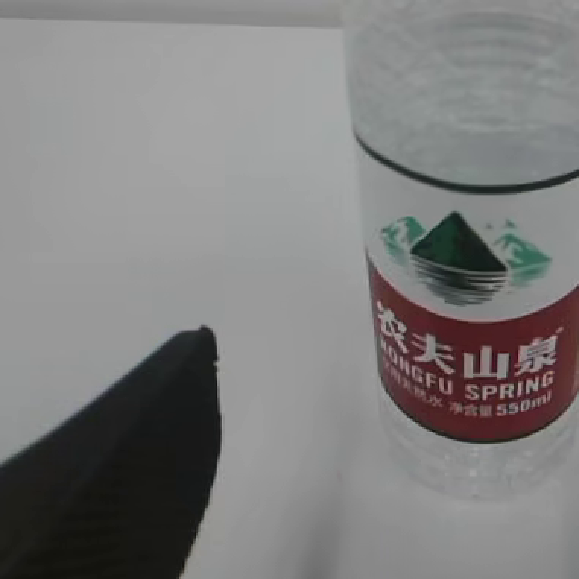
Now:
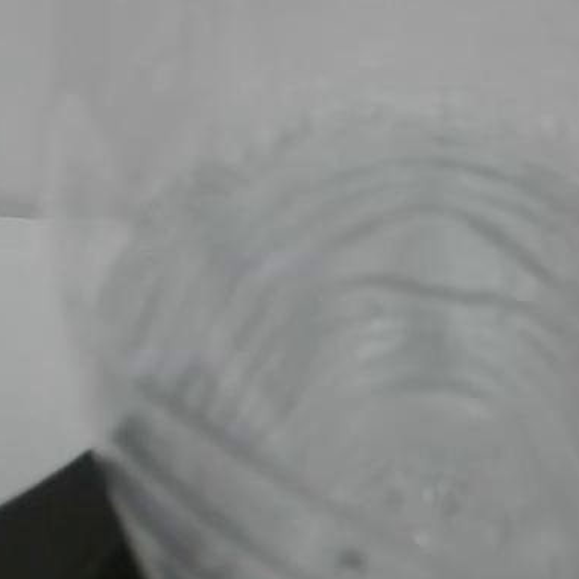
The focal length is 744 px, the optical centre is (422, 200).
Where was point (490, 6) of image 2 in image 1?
out of view
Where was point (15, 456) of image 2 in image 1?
[141, 166]
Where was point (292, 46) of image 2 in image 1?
out of view
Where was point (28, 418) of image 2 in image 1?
[147, 143]
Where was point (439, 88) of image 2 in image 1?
out of view
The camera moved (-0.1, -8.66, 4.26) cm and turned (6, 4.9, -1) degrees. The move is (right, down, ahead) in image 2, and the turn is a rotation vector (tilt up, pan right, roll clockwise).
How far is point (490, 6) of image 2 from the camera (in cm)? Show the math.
Same point in image 1: out of view, so can't triangulate
Depth by eye ≈ 38.7 cm
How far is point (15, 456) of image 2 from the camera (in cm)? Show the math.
Same point in image 1: (141, 166)
Lens distortion: small
Without the rotation = (141, 166) rotated by (-6, -4.9, 1) degrees = (66, 239)
Parallax in y = 239 - 456 = -217 px
Pixels from centre = 239 - 200 = 39 px
Depth = (focal length * move down - pixels from centre * move ahead) / parallax = (744 * (-8.66) - 39 * 4.26) / (-217) = (-6443.04 - 166.14) / (-217) = -6609.18 / (-217) = 30.5 cm
